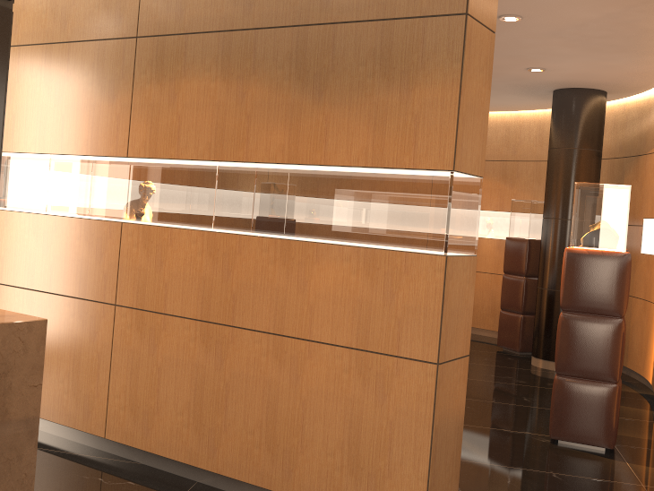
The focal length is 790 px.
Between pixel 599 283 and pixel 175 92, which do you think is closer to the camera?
pixel 175 92

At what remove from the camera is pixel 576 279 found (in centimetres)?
608

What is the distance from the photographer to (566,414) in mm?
6114

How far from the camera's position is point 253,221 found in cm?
437

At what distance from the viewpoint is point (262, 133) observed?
4344 mm

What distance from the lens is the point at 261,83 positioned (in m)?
4.35

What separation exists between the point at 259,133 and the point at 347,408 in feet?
5.07

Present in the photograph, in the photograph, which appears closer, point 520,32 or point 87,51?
point 87,51

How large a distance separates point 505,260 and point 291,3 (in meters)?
7.06

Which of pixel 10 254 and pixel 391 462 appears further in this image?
pixel 10 254

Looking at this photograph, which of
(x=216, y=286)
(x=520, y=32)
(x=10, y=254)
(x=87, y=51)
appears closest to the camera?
(x=216, y=286)

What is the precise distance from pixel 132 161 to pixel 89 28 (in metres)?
0.98

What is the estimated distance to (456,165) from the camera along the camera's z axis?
12.4 feet

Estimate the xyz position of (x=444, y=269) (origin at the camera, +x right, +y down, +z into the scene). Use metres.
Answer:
(0.56, 0.11, 3.80)

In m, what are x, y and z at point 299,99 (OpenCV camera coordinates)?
(-0.15, -0.78, 4.22)

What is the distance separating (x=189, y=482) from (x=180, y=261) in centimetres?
127

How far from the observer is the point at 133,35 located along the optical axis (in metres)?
4.85

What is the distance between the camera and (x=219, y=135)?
177 inches

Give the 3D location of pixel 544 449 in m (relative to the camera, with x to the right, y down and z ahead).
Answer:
(1.60, 1.50, 5.99)

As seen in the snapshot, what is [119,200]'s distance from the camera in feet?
16.1

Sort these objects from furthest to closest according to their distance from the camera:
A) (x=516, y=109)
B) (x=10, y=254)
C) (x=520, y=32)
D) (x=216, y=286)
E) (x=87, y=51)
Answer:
(x=516, y=109) → (x=520, y=32) → (x=10, y=254) → (x=87, y=51) → (x=216, y=286)

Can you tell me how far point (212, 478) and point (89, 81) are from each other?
2584 mm

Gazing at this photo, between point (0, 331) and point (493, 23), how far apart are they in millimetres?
2789
